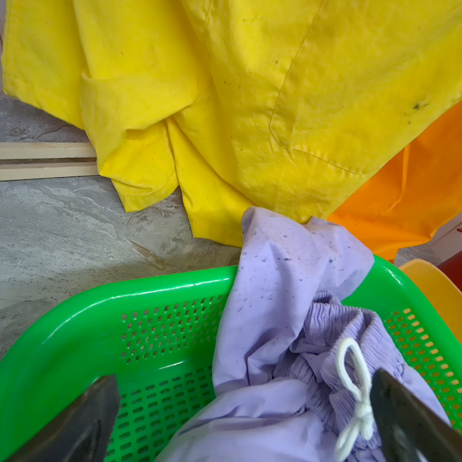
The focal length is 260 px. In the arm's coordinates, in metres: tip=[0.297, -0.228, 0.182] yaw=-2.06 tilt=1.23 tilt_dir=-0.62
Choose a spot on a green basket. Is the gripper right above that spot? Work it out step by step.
Green basket: at (47, 351)
Where the gripper would land: (180, 433)
Gap right in the image: about -0.087 m
Gap up in the image: about 0.026 m
Image right, in the arm's axes = (cos(yaw), sin(yaw)) = (cos(-2.06), sin(-2.06)) = (-0.470, -0.883)
Image up, in the arm's axes = (-sin(yaw), cos(yaw)) = (0.883, -0.470)
Move = gap right * image right + gap up * image up = -0.087 * (-0.470, -0.883) + 0.026 * (0.883, -0.470) = (0.064, 0.065) m
Goal = tip + move = (0.297, -0.228) + (0.064, 0.065) = (0.361, -0.163) m
Length of the move = sqrt(0.064^2 + 0.065^2) = 0.091 m
Lined up (within 0.02 m)? 0.091 >= 0.02, so no
